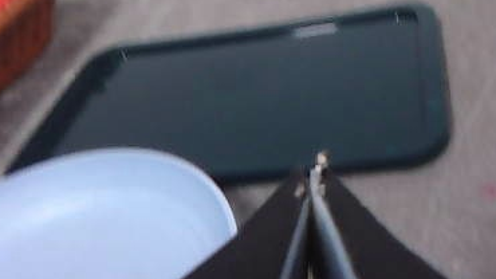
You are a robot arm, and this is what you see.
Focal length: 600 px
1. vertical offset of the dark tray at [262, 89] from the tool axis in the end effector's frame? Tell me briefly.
Shift 8.4 cm down.
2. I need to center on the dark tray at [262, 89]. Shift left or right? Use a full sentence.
To grasp the dark tray at [262, 89], the jaws have to slide left.
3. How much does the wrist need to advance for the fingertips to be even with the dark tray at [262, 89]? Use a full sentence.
Only counting the approach direction, the dark tray at [262, 89] is forward of the fingertip plane by 25.7 cm.
